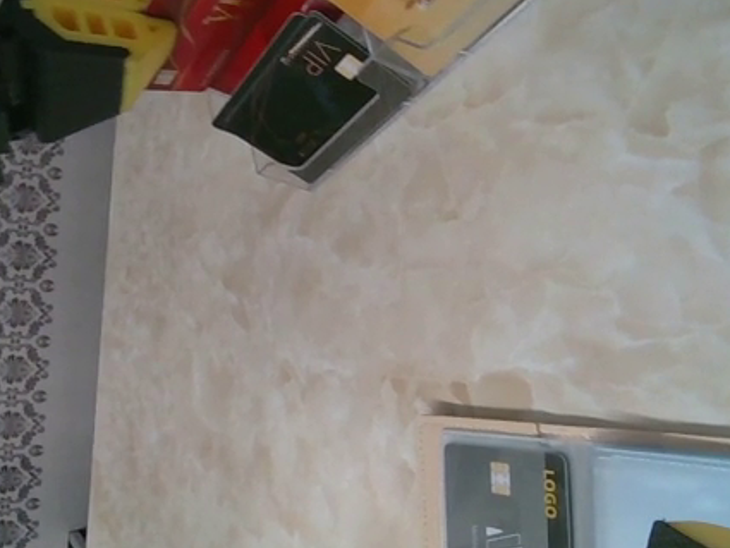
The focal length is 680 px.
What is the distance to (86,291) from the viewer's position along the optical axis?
0.71 m

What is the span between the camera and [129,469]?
0.57 metres

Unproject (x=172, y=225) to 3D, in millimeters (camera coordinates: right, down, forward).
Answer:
(-150, -37, 518)

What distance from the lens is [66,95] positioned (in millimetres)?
251

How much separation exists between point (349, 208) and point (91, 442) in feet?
1.78

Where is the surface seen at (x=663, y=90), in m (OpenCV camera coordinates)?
(0.088, -0.054, 0.207)

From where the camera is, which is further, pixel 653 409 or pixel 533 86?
pixel 533 86

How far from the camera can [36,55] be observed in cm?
22.9

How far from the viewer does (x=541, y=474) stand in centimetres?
22.3

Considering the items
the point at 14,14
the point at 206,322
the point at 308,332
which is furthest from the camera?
the point at 206,322

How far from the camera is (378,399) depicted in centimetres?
30.3

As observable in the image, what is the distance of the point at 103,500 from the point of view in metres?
0.62

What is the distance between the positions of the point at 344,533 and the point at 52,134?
0.721 feet

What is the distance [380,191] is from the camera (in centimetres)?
31.2

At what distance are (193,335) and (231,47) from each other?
9.04 inches

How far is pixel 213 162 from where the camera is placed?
0.46 meters

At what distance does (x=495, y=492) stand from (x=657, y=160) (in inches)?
4.76

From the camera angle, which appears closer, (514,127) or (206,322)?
(514,127)

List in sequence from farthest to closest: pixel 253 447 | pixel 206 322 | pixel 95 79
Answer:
pixel 206 322, pixel 253 447, pixel 95 79

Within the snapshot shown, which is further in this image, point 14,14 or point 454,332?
point 454,332

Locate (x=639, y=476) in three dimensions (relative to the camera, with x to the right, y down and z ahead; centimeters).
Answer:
(7.9, 5.9, 19.8)

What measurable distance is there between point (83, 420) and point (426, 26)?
618 millimetres

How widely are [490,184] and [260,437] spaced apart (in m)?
0.21
